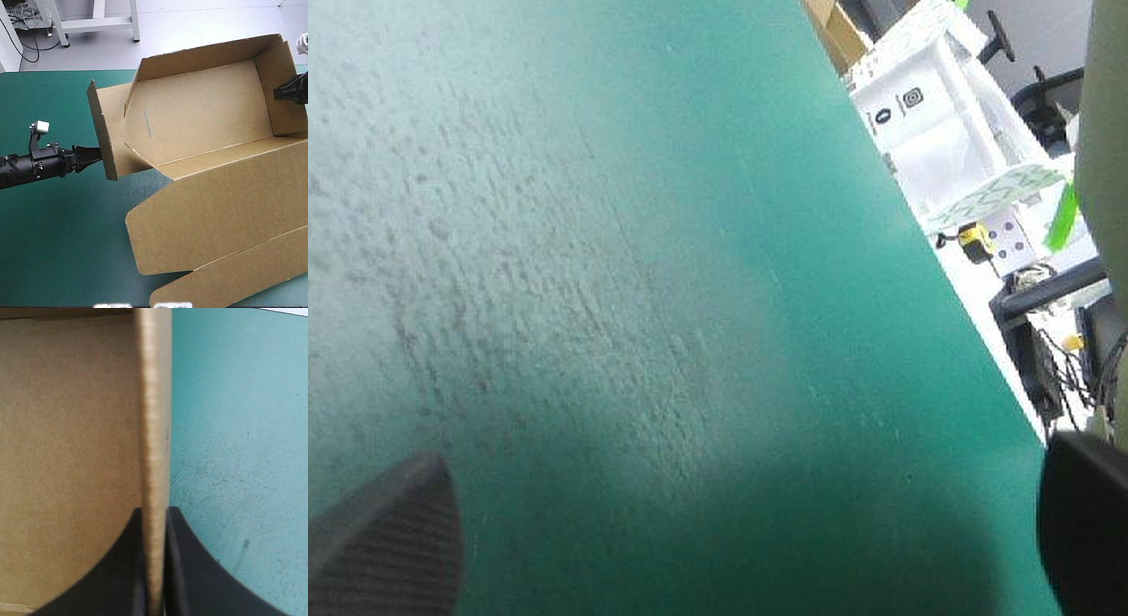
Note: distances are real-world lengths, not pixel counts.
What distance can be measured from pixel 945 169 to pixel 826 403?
0.451 m

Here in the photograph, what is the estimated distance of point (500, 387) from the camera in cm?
31.1

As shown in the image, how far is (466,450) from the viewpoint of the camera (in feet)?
0.938

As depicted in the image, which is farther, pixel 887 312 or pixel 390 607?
pixel 887 312

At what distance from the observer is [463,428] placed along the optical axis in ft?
0.950

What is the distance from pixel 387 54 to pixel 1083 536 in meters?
0.339

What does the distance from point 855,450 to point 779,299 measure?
109 mm

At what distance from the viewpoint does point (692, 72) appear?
56.9 centimetres

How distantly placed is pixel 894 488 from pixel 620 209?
0.846 ft

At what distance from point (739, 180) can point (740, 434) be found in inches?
8.16

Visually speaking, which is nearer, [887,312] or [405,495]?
[405,495]

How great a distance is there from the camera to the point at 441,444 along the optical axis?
0.280m

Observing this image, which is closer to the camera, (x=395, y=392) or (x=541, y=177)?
(x=395, y=392)

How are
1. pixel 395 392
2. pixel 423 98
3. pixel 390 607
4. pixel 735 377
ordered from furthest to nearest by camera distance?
pixel 735 377, pixel 423 98, pixel 395 392, pixel 390 607

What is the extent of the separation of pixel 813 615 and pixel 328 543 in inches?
13.38

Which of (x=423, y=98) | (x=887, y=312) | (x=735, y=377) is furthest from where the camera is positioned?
(x=887, y=312)

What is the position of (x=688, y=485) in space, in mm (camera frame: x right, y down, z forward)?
(-14, 83, 366)

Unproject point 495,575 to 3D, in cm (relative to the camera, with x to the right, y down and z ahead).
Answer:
(-7.6, 9.1, 27.3)

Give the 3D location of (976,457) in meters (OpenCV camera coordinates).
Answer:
(0.215, 0.125, 0.650)

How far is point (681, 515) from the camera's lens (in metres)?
0.354

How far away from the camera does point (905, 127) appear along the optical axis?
87.8 centimetres

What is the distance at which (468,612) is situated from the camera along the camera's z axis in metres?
0.261

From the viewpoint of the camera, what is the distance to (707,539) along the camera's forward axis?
36.0 centimetres
